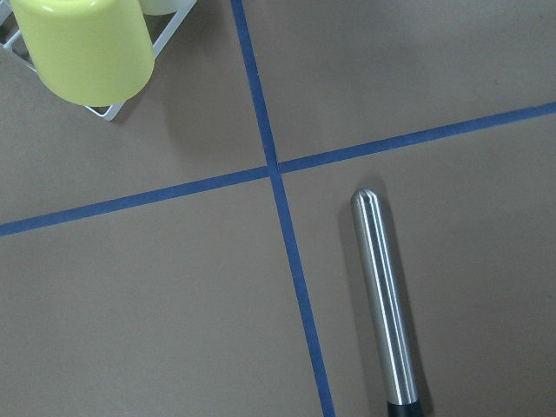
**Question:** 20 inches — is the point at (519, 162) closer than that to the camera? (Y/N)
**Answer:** Y

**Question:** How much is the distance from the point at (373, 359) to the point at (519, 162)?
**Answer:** 8.3 inches

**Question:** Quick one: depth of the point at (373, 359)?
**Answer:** Depth: 13.5 inches.

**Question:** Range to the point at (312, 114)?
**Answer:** Roughly 13.7 inches.

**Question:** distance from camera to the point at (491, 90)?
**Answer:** About 13.8 inches.

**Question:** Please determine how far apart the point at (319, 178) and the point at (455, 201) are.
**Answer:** It's about 4.7 inches.

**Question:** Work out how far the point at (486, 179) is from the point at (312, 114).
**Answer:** Somewhere around 6.3 inches.

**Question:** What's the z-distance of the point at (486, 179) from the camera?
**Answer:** Somewhere near 13.7 inches.

